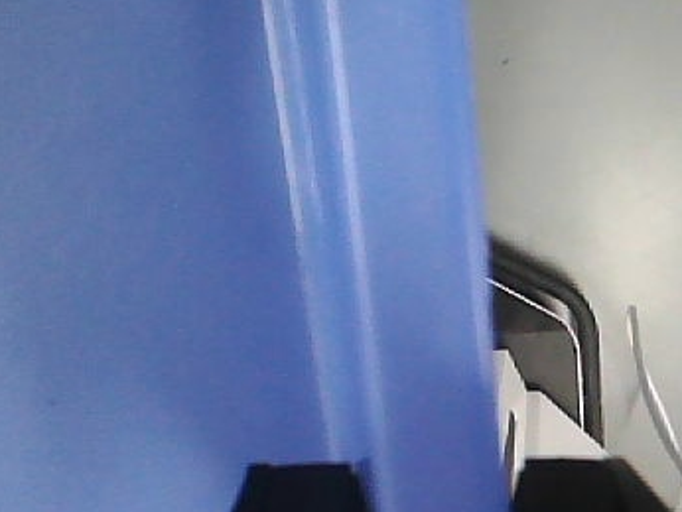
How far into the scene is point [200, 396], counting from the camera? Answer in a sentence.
Along the camera's viewing axis, point [200, 396] is 16.4 cm out.

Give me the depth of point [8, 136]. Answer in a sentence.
Along the camera's viewing axis, point [8, 136] is 15.2 cm out.

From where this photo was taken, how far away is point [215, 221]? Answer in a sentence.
The image puts point [215, 221] at a depth of 16.1 cm.

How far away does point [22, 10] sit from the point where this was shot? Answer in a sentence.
The estimated depth of point [22, 10] from the camera is 14.9 cm.

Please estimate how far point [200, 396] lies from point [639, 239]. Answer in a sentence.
distance from point [200, 396] to point [639, 239] is roughly 84.1 cm

